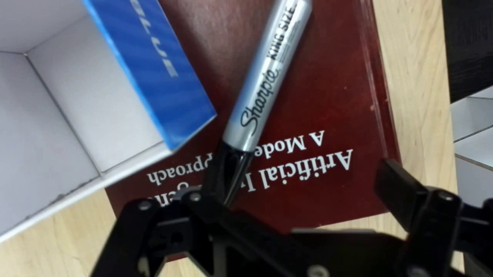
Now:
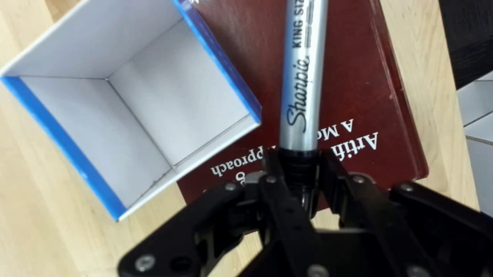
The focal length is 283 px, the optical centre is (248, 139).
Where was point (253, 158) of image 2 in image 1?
[200, 167]
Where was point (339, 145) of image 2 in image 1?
[304, 161]
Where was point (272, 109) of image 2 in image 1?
[227, 109]
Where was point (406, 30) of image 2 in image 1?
[400, 29]
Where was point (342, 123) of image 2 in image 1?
[311, 134]
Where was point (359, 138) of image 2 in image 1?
[330, 155]
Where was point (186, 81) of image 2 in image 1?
hidden
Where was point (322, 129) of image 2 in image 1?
[286, 139]
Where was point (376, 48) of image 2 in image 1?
[360, 46]
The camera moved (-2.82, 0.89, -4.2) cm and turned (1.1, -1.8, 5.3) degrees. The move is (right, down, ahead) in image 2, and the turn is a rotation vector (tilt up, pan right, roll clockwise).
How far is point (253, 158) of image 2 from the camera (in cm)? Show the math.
Match in image 1: (200, 167)
Lens distortion: small
With the camera's turn undone = (200, 167) rotated by (-1.1, 1.8, -5.3) degrees = (212, 176)
Disparity in x = 212 - 253 = -41 px
Pixels from centre = 212 - 248 = -36 px
Depth = (focal length * move right - pixels from centre * move ahead) / disparity = (283 * (-2.82) - (-36) * (-4.2)) / (-41) = (-798.06 - 151.2) / (-41) = -949.26 / (-41) = 23.2 cm
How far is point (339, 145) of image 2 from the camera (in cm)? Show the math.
Match in image 1: (304, 161)
Lens distortion: small
With the camera's turn undone = (304, 161) rotated by (-1.1, 1.8, -5.3) degrees = (315, 161)
Disparity in x = 315 - 339 = -24 px
Pixels from centre = 315 - 248 = 67 px
Depth = (focal length * move right - pixels from centre * move ahead) / disparity = (283 * (-2.82) - 67 * (-4.2)) / (-24) = (-798.06 - (-281.4)) / (-24) = -516.66 / (-24) = 21.5 cm
